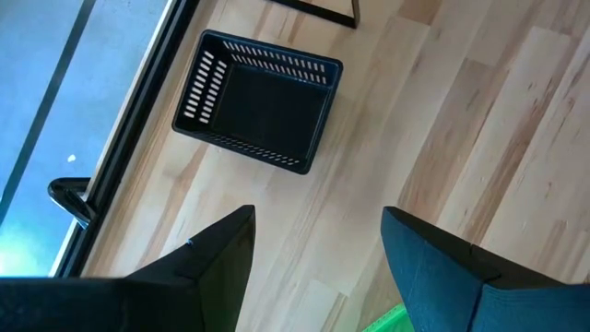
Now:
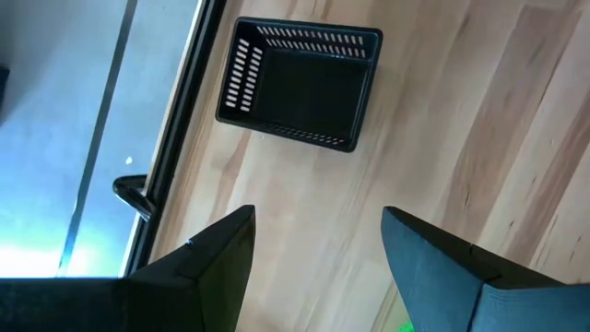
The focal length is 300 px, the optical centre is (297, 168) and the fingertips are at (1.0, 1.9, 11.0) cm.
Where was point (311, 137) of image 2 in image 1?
[267, 156]
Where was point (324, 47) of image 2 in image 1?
[287, 69]
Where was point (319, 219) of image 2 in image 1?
[270, 236]
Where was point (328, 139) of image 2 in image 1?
[284, 159]
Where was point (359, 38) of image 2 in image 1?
[320, 66]
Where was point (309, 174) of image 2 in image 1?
[263, 192]
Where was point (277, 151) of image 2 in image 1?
[232, 166]
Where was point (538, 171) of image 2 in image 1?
[469, 205]
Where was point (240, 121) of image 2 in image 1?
[197, 132]
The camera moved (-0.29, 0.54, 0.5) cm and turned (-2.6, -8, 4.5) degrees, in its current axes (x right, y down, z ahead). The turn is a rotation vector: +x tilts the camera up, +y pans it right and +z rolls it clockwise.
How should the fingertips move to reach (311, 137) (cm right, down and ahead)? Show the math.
In image 1: (267, 156)
Lens distortion: small
Without the rotation = (267, 156) rotated by (2.6, 8, -4.5) degrees = (308, 143)
Disparity in y = 143 - 137 = 6 px, too small to triangulate
Depth by eye ≈ 29.9 cm
Right of the camera = (x - centre x) × depth / focal length = (311 - 297) × 29.9 / 300 = 1.4 cm
Down from the camera = (y - centre y) × depth / focal length = (137 - 168) × 29.9 / 300 = -3.1 cm
Offset = (right, down, depth) - fingertips = (1.4, -3.1, 29.9) - (1.0, 1.9, 11.0) = (0.4, -5.0, 18.9) cm
Between the fingers? no
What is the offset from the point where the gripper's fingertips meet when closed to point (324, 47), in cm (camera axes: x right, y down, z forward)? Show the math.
In image 1: (287, 69)
Lens distortion: small
Without the rotation = (287, 69) rotated by (2.6, 8, -4.5) degrees = (321, 53)
Disparity in y = 53 - 47 = 6 px, too small to triangulate
Depth by eye ≈ 31.9 cm
Right of the camera = (x - centre x) × depth / focal length = (324 - 297) × 31.9 / 300 = 2.9 cm
Down from the camera = (y - centre y) × depth / focal length = (47 - 168) × 31.9 / 300 = -12.9 cm
Offset = (right, down, depth) - fingertips = (2.9, -12.9, 31.9) - (1.0, 1.9, 11.0) = (1.9, -14.8, 20.9) cm
Between the fingers? no
